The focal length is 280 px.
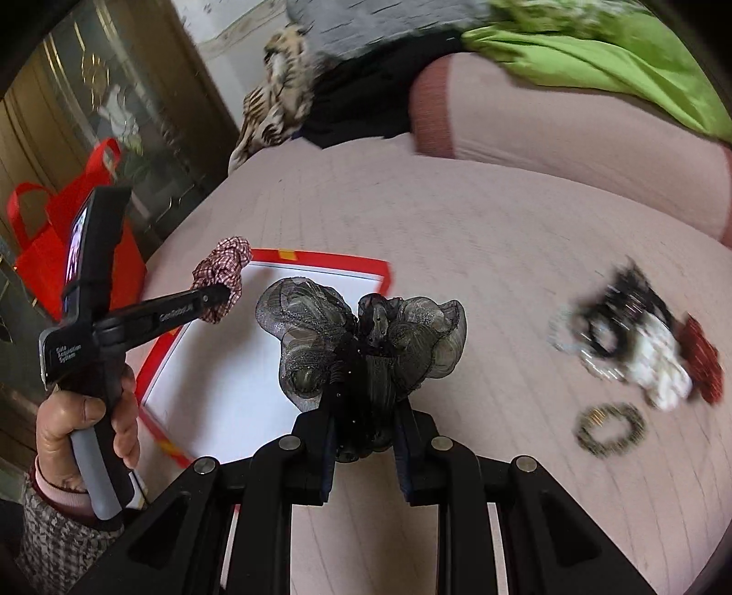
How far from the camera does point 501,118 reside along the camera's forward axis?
35.2cm

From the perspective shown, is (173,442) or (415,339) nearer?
(415,339)

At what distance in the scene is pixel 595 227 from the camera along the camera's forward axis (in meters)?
0.260

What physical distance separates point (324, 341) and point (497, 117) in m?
0.500

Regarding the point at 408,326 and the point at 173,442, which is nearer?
the point at 408,326

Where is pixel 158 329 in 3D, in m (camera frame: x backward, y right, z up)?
(-0.129, -0.115, -0.008)

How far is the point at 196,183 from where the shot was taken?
91.4cm

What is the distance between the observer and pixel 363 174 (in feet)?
1.514

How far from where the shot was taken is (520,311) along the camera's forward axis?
9.26 inches

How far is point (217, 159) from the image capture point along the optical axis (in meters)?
0.937

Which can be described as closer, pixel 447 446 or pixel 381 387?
pixel 447 446

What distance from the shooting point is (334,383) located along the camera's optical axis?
0.327 ft

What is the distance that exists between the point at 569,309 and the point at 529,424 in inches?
4.81

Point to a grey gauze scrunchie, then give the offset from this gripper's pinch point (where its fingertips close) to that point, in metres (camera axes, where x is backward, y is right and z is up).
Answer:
(361,339), offset (0.019, -0.001, 0.027)

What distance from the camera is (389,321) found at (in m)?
0.112

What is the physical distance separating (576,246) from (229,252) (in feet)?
1.254

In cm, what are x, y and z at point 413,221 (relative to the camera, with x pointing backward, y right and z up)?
(-34.9, 6.8, 12.4)

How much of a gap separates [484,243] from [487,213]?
2.49 inches
